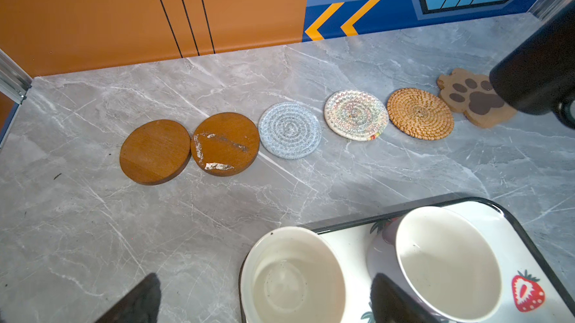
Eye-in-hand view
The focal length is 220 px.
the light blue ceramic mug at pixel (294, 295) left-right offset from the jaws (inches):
1.4 right
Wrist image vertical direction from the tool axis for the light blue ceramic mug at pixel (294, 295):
down
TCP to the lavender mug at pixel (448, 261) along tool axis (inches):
3.8
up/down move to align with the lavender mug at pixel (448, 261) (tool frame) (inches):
4.0 down
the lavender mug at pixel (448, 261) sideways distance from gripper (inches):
7.6 right
